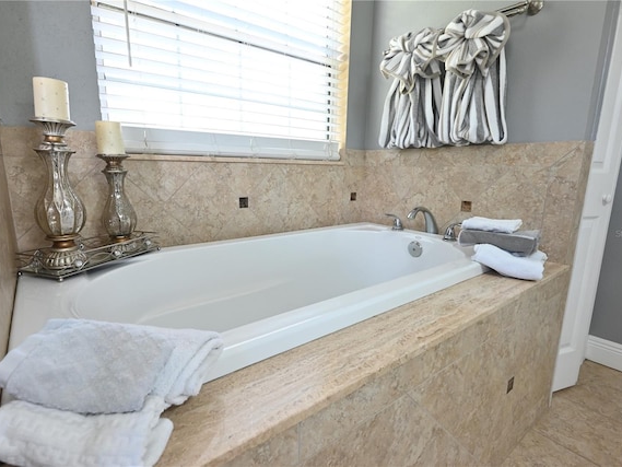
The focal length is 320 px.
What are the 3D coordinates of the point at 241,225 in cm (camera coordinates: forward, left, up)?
(173, 38, 4)

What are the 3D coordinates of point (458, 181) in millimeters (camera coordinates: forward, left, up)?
(1777, -809, 288)

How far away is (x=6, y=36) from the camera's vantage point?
1.11m

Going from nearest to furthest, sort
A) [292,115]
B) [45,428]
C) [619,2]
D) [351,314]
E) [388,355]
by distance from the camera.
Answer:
[45,428], [388,355], [351,314], [619,2], [292,115]

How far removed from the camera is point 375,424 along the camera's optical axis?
678 mm

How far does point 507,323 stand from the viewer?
1.04 metres

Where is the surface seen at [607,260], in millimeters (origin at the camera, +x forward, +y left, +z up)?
(1845, -1673, -155)

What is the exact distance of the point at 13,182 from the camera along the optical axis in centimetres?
115

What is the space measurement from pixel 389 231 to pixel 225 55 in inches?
51.4

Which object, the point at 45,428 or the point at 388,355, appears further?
the point at 388,355

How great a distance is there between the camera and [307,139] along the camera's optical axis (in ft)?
6.53

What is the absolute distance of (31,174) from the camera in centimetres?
118

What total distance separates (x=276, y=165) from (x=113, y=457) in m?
1.56

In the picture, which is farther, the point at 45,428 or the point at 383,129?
the point at 383,129

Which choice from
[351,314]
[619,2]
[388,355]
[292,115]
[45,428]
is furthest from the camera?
[292,115]

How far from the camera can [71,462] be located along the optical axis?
0.40 metres

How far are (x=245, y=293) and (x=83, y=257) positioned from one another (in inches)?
27.6

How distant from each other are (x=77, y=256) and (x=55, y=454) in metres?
0.83

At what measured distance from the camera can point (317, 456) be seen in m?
0.59

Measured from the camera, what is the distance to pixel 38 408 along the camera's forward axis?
443 mm

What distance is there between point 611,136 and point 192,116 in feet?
6.31

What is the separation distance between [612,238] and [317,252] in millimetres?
1640

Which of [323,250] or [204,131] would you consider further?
[323,250]
